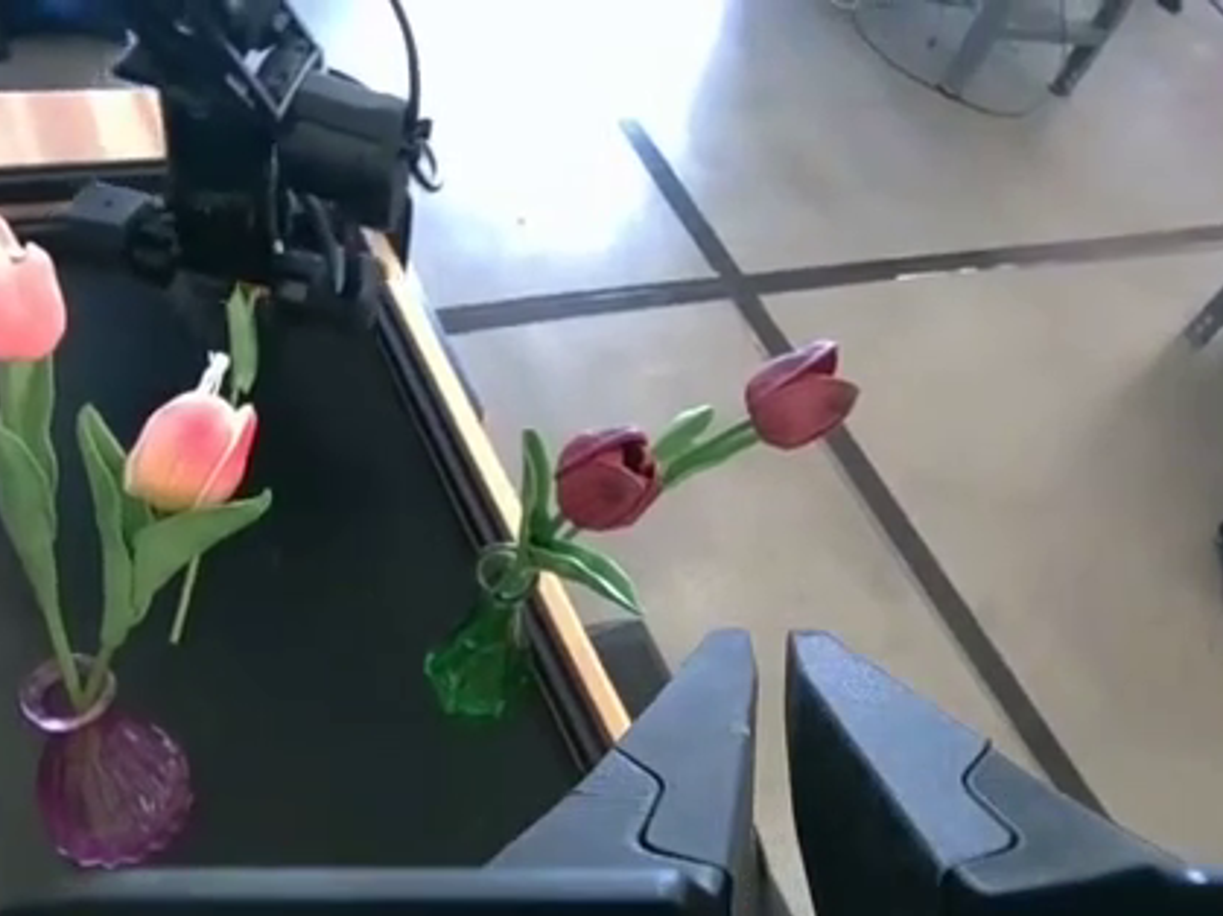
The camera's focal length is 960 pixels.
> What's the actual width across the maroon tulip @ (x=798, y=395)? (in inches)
About 1.6 inches, judging by the image.
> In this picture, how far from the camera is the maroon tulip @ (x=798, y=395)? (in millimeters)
The maroon tulip @ (x=798, y=395) sits about 386 millimeters away.
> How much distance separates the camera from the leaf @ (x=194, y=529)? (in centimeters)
It's roughly 34.0 centimeters from the lens.
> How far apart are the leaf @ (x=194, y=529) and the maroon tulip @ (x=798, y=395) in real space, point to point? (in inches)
9.1 inches or so.
